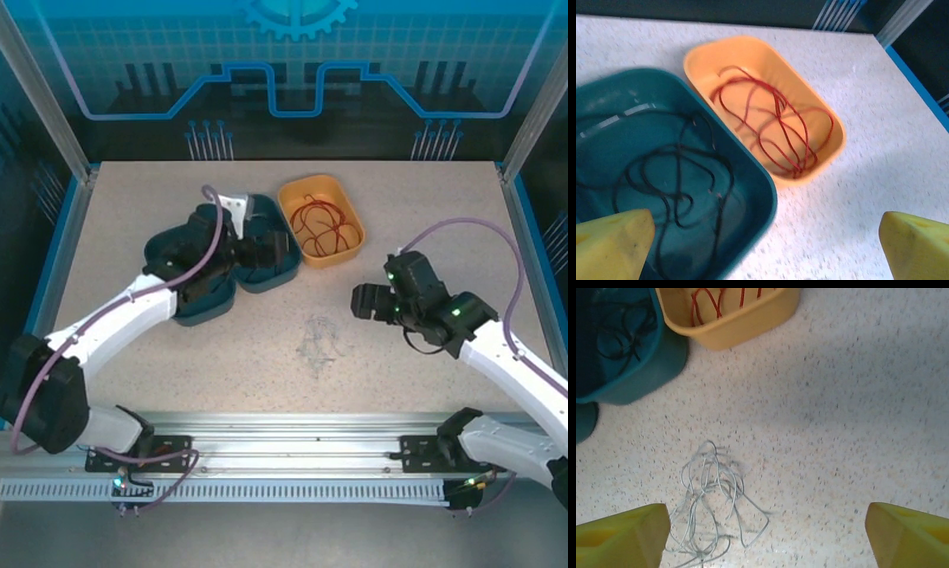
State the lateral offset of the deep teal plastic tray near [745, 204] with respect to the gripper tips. Left 2.6 cm
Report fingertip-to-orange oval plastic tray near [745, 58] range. 35.5 cm
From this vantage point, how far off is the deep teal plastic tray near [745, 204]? 29.4 cm
